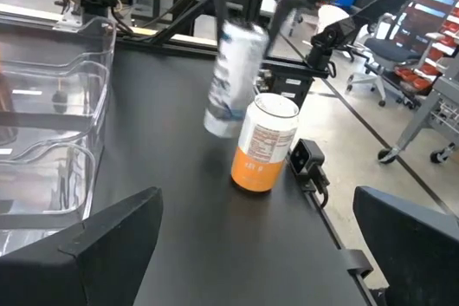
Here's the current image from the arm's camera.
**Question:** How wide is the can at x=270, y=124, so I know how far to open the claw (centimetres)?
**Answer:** about 6.2 centimetres

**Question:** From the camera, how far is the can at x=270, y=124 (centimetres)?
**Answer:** about 31.8 centimetres

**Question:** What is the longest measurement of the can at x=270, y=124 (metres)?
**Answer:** about 0.127 metres

